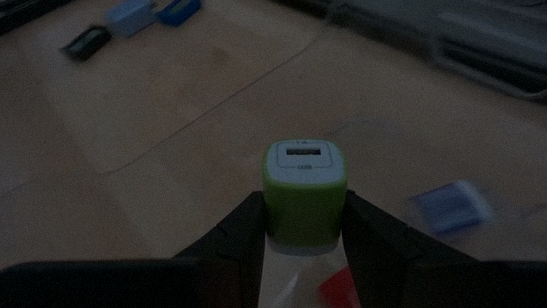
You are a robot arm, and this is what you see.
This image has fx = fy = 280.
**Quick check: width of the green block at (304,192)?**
About 0.027m

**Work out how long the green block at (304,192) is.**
About 0.042m

